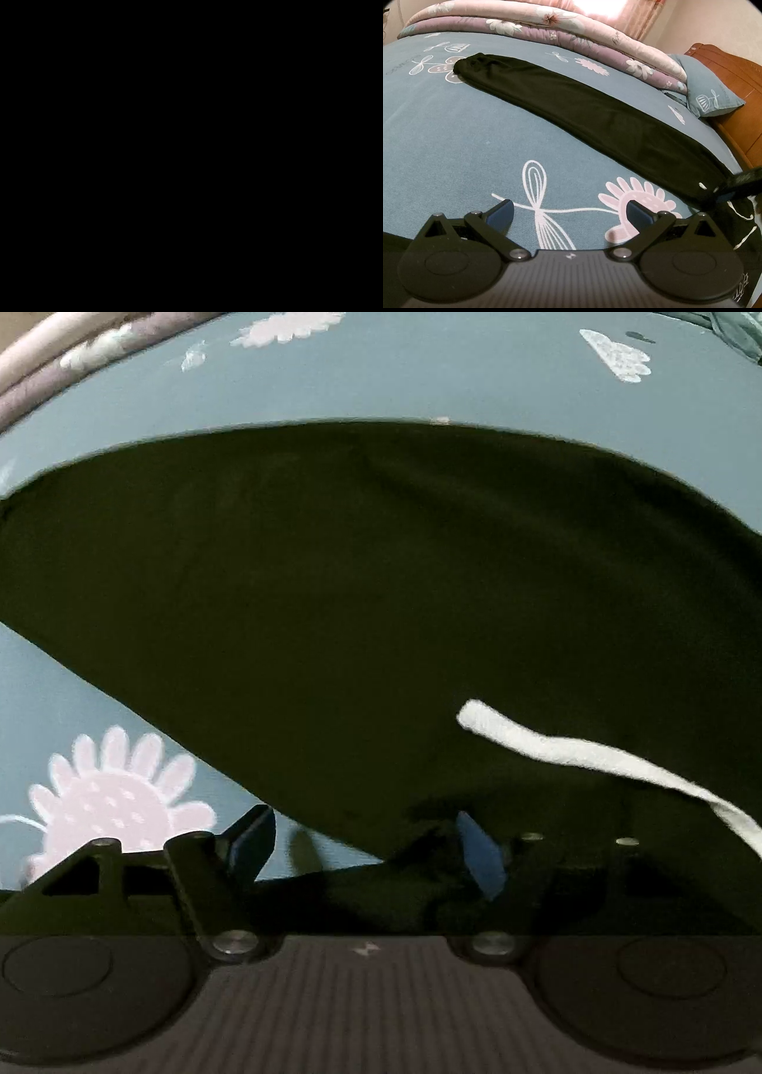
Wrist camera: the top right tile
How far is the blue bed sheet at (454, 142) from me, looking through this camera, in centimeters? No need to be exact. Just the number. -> 18
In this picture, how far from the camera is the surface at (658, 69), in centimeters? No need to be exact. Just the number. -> 81
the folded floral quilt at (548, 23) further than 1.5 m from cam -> no
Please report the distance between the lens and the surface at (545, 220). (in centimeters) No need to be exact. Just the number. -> 16
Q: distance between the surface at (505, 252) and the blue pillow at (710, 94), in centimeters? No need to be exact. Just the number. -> 115
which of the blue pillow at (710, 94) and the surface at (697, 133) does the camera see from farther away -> blue pillow at (710, 94)
